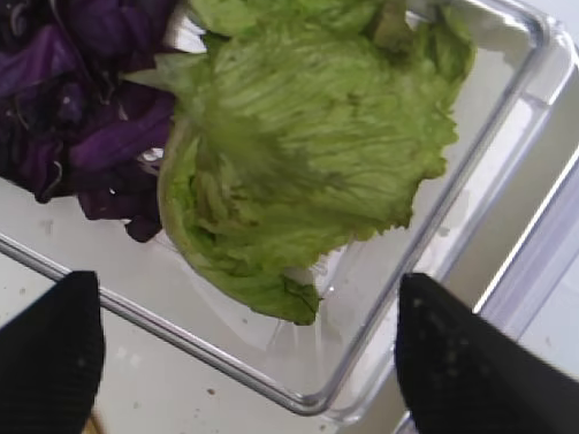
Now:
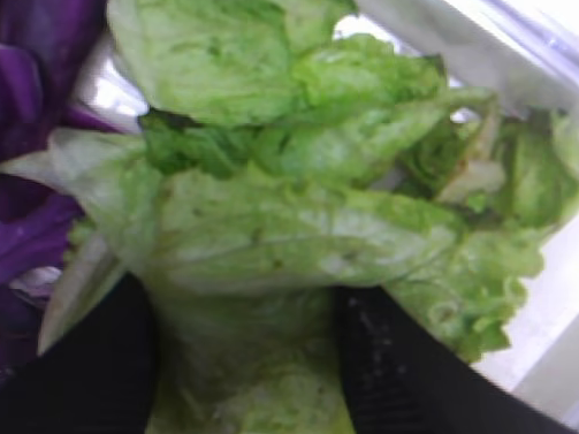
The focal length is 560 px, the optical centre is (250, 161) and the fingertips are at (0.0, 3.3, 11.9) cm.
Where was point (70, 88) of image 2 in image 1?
[163, 33]
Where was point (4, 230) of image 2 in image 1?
[131, 125]
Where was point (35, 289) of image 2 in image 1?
[151, 162]
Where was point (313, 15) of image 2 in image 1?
out of view
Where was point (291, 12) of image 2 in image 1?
out of view
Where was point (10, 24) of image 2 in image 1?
out of view
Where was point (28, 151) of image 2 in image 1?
[142, 68]
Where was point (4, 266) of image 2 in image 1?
[132, 147]
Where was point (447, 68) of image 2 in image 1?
out of view
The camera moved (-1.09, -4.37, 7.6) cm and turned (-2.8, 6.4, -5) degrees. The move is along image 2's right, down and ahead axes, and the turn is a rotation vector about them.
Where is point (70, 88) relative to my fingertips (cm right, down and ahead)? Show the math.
In image 1: (163, 33)
Lens distortion: small
Without the rotation = (163, 33) rotated by (2.8, -6.4, 5) degrees = (109, -10)
Shift in y = -10 - 88 = -98 px
Pixels from centre = -10 - 161 = -171 px
Depth = (focal length × move down - pixels from centre × move ahead) / shift = (560 × (-4.37) - (-171) × 7.6) / (-98) = (-2447.2 - (-1299.6)) / (-98) = -1147.6 / (-98) = 11.7 cm
Right of the camera = (x - centre x) × depth / focal length = (70 - 250) × 11.7 / 560 = -3.8 cm
Down from the camera = (y - centre y) × depth / focal length = (88 - 161) × 11.7 / 560 = -1.5 cm
From the fingertips = (right, down, depth) - fingertips = (-3.8, -1.5, 11.7) - (0.0, 3.3, 11.9) = (-3.8, -4.8, -0.2) cm
Between the fingers? no
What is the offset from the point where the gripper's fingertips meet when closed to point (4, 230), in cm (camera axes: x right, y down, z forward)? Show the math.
In image 1: (131, 125)
Lens distortion: small
Without the rotation = (131, 125) rotated by (2.8, -6.4, 5) degrees = (68, 82)
Shift in y = 82 - 230 = -148 px
Pixels from centre = 82 - 161 = -79 px
Depth = (focal length × move down - pixels from centre × move ahead) / shift = (560 × (-4.37) - (-79) × 7.6) / (-148) = (-2447.2 - (-600.4)) / (-148) = -1846.8 / (-148) = 12.5 cm
Right of the camera = (x - centre x) × depth / focal length = (4 - 250) × 12.5 / 560 = -5.5 cm
Down from the camera = (y - centre y) × depth / focal length = (230 - 161) × 12.5 / 560 = 1.5 cm
From the fingertips = (right, down, depth) - fingertips = (-5.5, 1.5, 12.5) - (0.0, 3.3, 11.9) = (-5.5, -1.8, 0.6) cm
Between the fingers? no
